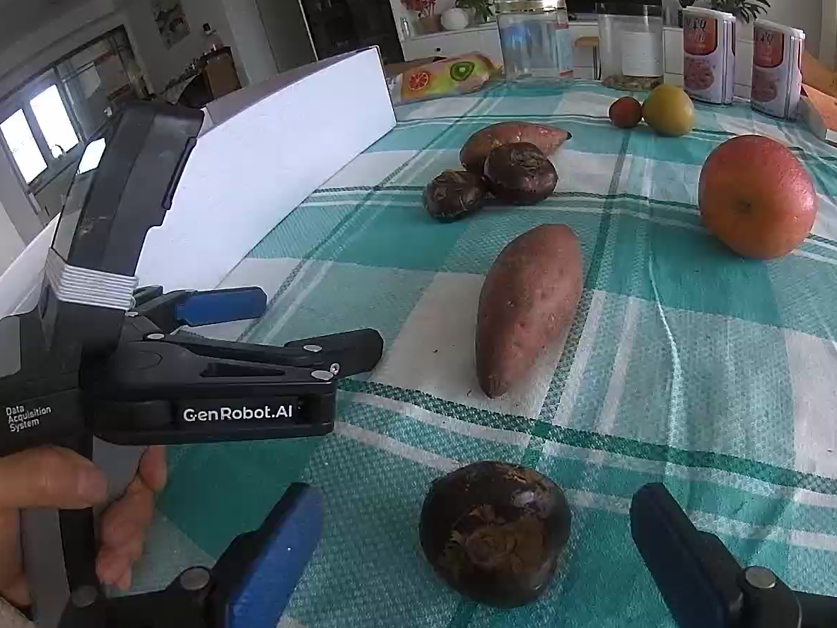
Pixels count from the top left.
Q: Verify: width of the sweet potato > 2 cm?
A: yes
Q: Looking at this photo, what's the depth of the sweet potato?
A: approx. 16.1 cm
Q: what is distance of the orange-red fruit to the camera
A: approx. 16.6 cm
